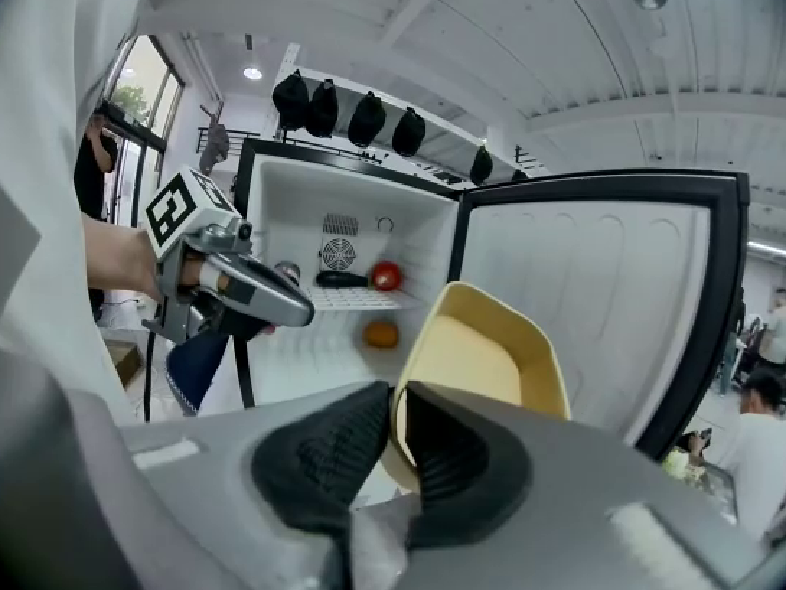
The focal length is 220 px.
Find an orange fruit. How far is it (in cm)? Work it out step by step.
Pixel: (381, 333)
Edges: (362, 333), (398, 333)
Size in the image = 398 - 362 = 36 px
True size: about 10.3 cm
Distance from the camera = focal length * true size / size in the image = 220 * 10.3 / 36 = 62.9 cm
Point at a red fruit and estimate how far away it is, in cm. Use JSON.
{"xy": [384, 274], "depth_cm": 56.2}
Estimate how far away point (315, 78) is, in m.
0.761
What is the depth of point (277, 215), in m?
0.458
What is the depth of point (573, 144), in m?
2.376
